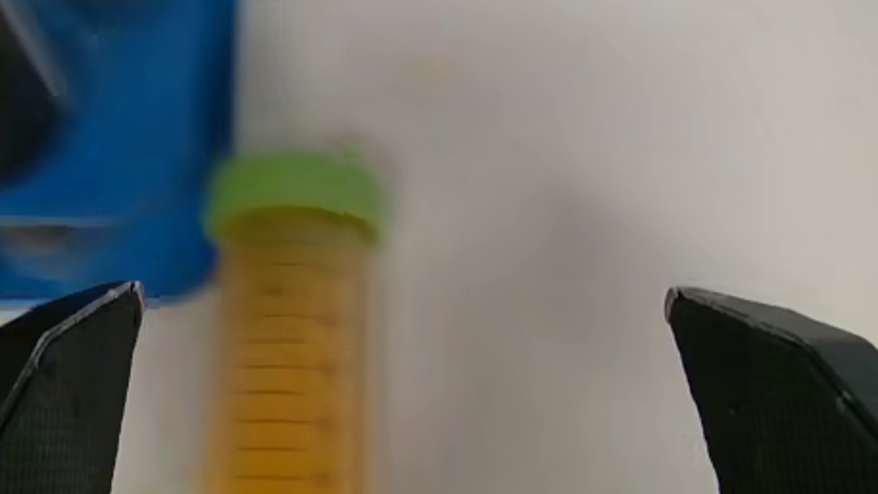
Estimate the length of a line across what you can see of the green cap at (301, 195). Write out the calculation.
Real span ≈ 3.3 cm
Edges: (210, 195), (381, 195)
Span in pixels = 381 − 210 = 171 px
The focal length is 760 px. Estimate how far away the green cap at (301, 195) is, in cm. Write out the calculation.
Depth = focal length × real span ÷ span in pixels = 760 × 3.3 ÷ 171 = 14.7 cm
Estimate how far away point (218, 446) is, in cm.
13.6
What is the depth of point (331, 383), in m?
0.137
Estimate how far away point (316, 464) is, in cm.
13.2
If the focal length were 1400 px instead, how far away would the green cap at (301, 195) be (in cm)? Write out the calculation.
Depth = focal length × real span ÷ span in pixels = 1400 × 3.3 ÷ 171 = 27.0 cm
